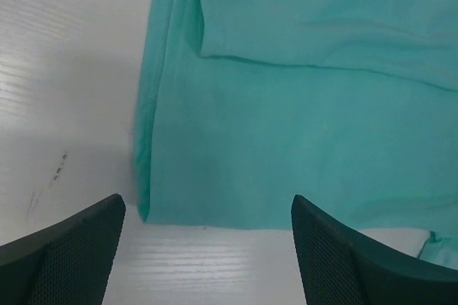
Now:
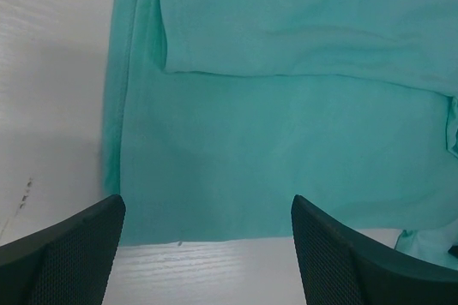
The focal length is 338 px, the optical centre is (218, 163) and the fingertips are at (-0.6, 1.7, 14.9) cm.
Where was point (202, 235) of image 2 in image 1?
[227, 221]
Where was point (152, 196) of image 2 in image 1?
[180, 177]
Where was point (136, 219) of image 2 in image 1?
[163, 198]
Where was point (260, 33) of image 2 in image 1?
[294, 23]
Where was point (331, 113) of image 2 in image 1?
[361, 109]
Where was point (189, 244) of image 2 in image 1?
[213, 230]
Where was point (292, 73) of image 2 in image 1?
[324, 64]
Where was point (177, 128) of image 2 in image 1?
[207, 113]
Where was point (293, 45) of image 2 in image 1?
[327, 37]
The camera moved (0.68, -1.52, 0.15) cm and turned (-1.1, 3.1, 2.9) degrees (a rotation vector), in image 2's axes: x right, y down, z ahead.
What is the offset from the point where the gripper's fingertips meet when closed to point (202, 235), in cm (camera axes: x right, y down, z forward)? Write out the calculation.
Match in image 1: (227, 221)
Lens distortion: small
Corrected for the turn = (227, 221) rotated by (1.1, -3.1, -2.9) degrees = (211, 214)
Shift in y = 214 − 235 = -21 px
Pixels from centre = 214 − 163 = 51 px
Depth = (focal length × move down − pixels from centre × move ahead) ÷ shift = (338 × (-1.52) − 51 × 0.15) ÷ (-21) = (-513.76 − 7.65) ÷ (-21) = -521.41 ÷ (-21) = 24.8 cm
Right of the camera = (x − centre x) × depth ÷ focal length = (202 − 218) × 24.8 ÷ 338 = -1.2 cm
Down from the camera = (y − centre y) × depth ÷ focal length = (235 − 163) × 24.8 ÷ 338 = 5.3 cm
From the fingertips = (right, down, depth) − fingertips = (-1.2, 5.3, 24.8) − (-0.6, 1.7, 14.9) = (-0.6, 3.6, 9.9) cm
Between the fingers? no
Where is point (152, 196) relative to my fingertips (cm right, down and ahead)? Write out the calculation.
Match in image 1: (180, 177)
Lens distortion: small
Corrected for the turn = (180, 177) rotated by (1.1, -3.1, -2.9) degrees = (162, 173)
Shift in y = 173 − 196 = -23 px
Pixels from centre = 173 − 163 = 10 px
Depth = (focal length × move down − pixels from centre × move ahead) ÷ shift = (338 × (-1.52) − 10 × 0.15) ÷ (-23) = (-513.76 − 1.5) ÷ (-23) = -515.26 ÷ (-23) = 22.4 cm
Right of the camera = (x − centre x) × depth ÷ focal length = (152 − 218) × 22.4 ÷ 338 = -4.4 cm
Down from the camera = (y − centre y) × depth ÷ focal length = (196 − 163) × 22.4 ÷ 338 = 2.2 cm
From the fingertips = (right, down, depth) − fingertips = (-4.4, 2.2, 22.4) − (-0.6, 1.7, 14.9) = (-3.8, 0.5, 7.5) cm
Between the fingers? no
